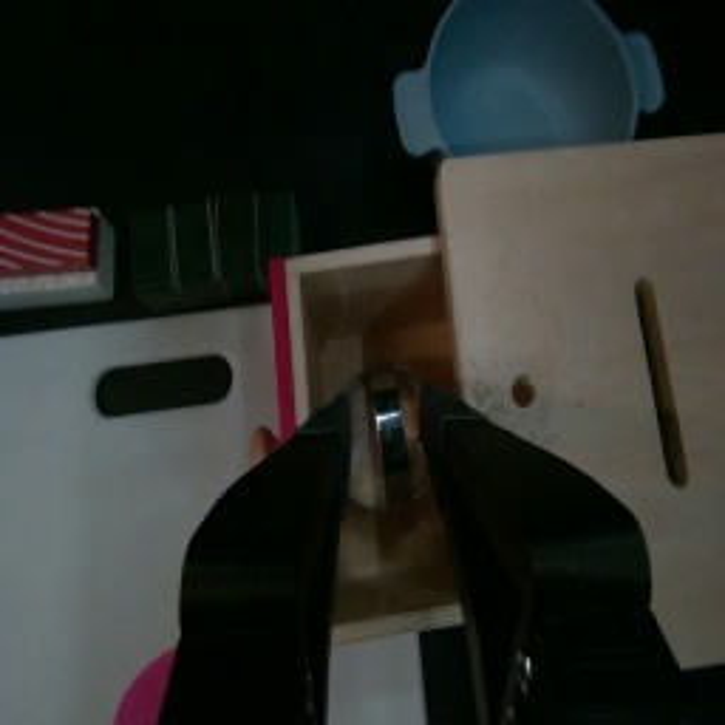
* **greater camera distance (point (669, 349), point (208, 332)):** Point (208, 332)
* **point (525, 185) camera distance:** 173 millimetres
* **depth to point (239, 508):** 81 millimetres
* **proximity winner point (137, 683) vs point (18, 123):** Point (137, 683)
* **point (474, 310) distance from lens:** 164 millimetres
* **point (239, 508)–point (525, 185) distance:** 145 millimetres
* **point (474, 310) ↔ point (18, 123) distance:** 320 millimetres
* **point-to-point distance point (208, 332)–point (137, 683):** 152 millimetres
